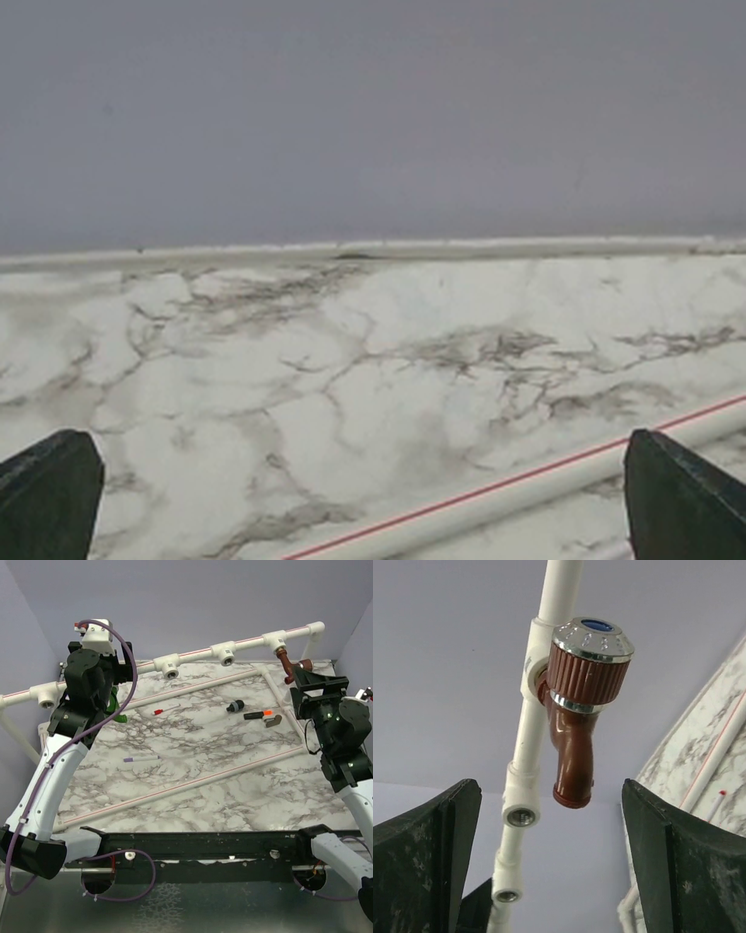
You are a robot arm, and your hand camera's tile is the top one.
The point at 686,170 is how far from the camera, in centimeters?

Depth: 64.4 cm.

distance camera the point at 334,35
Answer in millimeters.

Around 558 mm.

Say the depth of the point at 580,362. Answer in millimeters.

The camera is 625 mm from the point at 580,362.

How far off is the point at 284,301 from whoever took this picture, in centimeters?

About 65.9 cm.

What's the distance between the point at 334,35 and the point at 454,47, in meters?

Around 0.070 m.

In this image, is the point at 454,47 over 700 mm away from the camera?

no

